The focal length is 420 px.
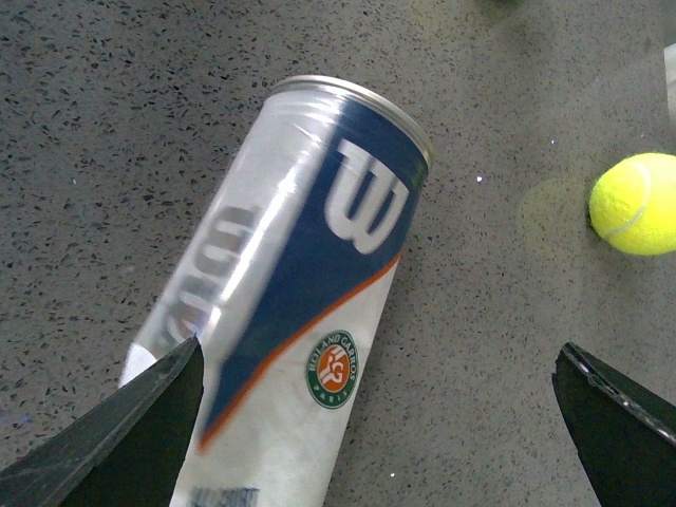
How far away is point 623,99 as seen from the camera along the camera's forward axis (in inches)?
13.66

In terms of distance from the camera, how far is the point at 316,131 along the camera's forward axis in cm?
14.3

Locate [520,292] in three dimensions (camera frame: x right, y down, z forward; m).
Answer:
(0.118, 0.022, 0.271)

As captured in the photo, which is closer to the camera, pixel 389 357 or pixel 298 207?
pixel 298 207

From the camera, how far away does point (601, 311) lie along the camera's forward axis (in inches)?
12.09

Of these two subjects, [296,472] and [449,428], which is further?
[449,428]

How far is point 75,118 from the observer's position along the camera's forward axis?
0.166m

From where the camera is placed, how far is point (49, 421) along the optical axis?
0.498 ft

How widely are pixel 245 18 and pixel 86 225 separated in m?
0.123

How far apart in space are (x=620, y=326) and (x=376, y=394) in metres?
0.218

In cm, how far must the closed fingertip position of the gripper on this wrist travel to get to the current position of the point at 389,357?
12.7

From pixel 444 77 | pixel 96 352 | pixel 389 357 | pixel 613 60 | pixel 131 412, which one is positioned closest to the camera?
pixel 131 412

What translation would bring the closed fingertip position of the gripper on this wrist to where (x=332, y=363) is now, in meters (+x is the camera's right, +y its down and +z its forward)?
(-0.010, 0.014, 0.046)

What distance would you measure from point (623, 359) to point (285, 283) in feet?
0.984

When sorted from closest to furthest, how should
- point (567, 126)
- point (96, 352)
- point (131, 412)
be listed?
point (131, 412) < point (96, 352) < point (567, 126)

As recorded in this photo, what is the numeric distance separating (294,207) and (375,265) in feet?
0.123

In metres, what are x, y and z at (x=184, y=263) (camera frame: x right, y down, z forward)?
(-0.056, 0.002, 0.152)

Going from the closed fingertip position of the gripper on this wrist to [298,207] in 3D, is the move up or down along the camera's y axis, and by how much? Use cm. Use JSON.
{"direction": "up", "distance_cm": 3.9}

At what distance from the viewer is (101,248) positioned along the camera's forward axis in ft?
0.544

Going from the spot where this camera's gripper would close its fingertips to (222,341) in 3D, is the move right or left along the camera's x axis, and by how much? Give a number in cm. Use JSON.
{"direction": "left", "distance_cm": 4.3}

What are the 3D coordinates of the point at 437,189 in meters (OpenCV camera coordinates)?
(0.059, -0.041, 0.249)

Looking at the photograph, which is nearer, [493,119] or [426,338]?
[426,338]

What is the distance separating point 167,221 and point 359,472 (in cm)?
15.1

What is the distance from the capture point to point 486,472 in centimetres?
24.4

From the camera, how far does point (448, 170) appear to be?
254 mm

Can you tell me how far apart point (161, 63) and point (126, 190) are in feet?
0.194

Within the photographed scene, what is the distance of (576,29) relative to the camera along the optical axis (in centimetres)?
32.9
